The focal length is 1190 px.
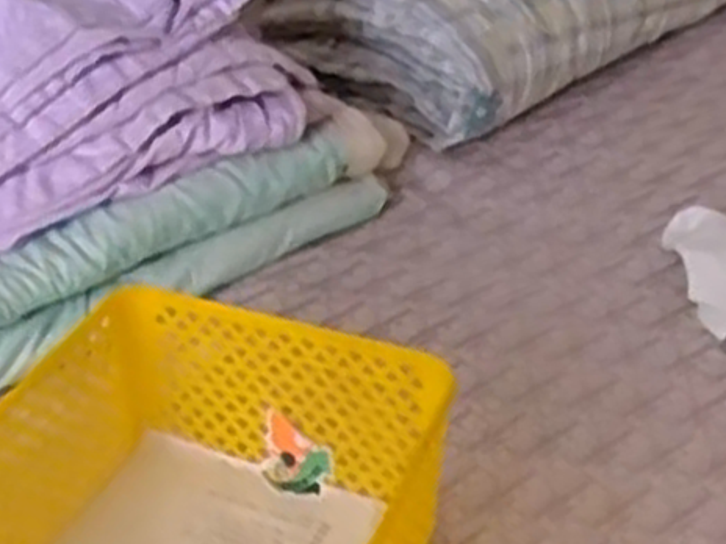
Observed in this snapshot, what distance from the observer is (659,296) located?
0.82 m

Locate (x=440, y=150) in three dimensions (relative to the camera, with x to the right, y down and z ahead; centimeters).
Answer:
(6.5, -10.2, 98.9)

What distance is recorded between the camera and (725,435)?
72.1cm

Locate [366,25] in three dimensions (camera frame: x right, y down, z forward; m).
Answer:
(0.003, -0.218, 1.041)

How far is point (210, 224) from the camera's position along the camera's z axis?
83.2cm

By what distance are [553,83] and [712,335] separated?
29.7 centimetres

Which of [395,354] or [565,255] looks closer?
[395,354]

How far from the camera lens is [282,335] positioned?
64.8 centimetres

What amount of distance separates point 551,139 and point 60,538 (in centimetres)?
54.6

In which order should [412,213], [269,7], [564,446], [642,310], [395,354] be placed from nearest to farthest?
[395,354] < [564,446] < [642,310] < [412,213] < [269,7]

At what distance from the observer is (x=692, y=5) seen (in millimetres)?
1092

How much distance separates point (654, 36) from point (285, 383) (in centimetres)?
61.6

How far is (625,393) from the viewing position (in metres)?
0.76

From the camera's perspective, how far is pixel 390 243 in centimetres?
89.2

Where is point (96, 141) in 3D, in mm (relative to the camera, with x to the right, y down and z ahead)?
(-184, -90, 815)

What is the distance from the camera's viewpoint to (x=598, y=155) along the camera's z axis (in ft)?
3.21

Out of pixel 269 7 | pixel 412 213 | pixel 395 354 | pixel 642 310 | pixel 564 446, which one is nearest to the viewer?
pixel 395 354

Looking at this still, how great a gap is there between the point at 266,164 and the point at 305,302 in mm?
106

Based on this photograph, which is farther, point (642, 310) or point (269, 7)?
point (269, 7)

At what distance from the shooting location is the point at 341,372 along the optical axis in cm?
64.3

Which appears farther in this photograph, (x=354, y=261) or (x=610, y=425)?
(x=354, y=261)

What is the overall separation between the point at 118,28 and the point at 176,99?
7.4cm

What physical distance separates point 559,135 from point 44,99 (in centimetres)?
43.0
